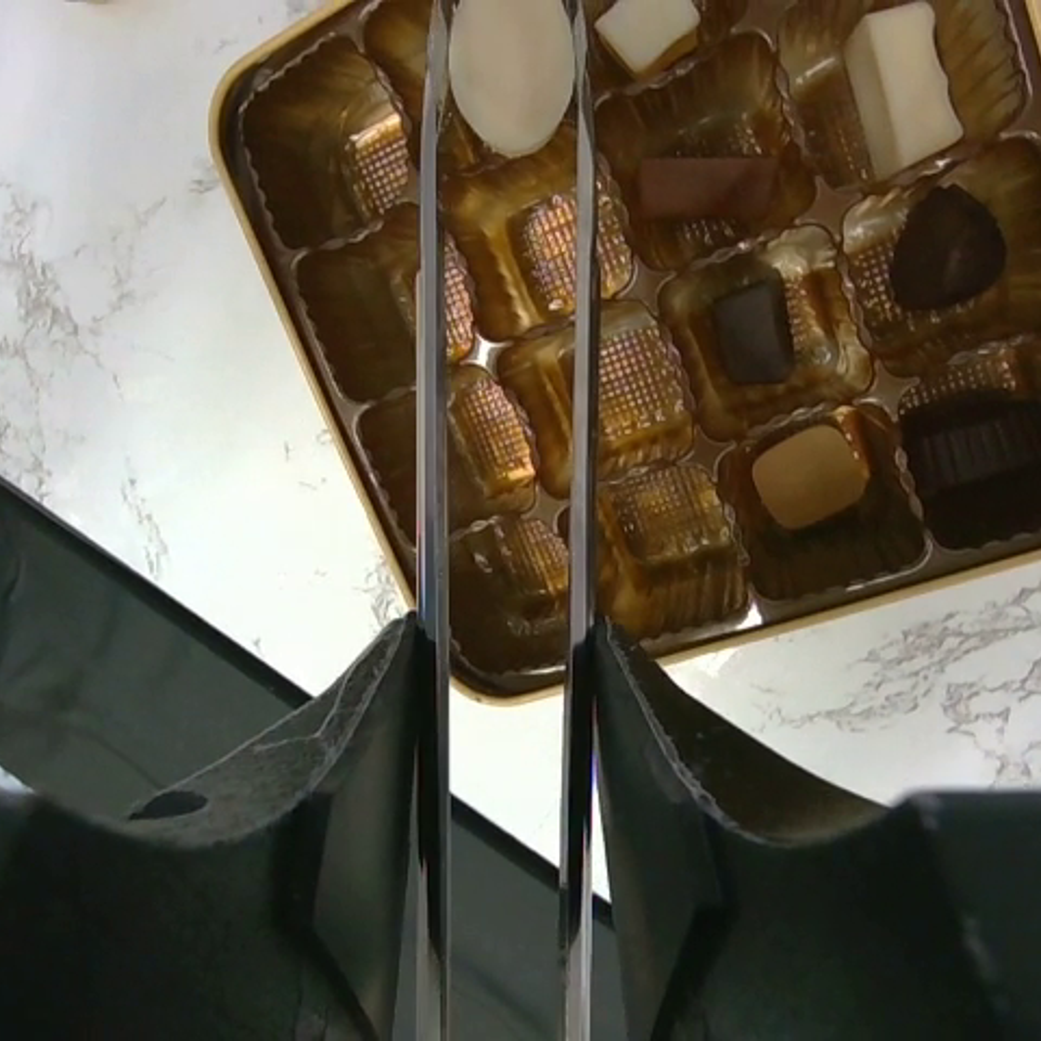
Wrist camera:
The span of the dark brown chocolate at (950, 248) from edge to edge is 2.5 centimeters.
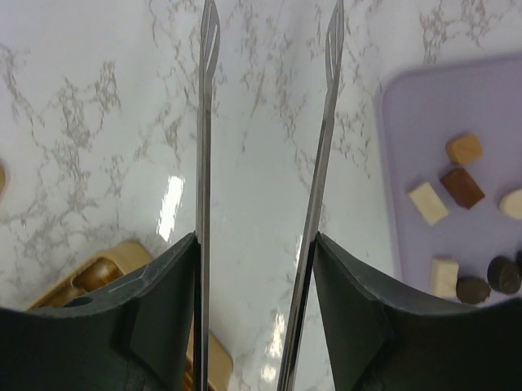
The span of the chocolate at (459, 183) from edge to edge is 2.4 centimeters.
